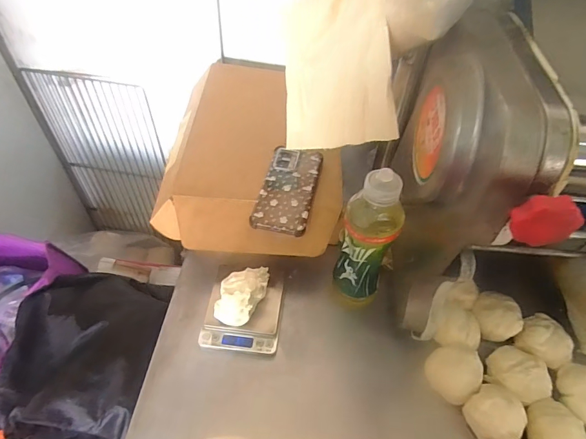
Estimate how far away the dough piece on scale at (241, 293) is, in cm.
54.5
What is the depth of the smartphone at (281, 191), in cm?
59.8
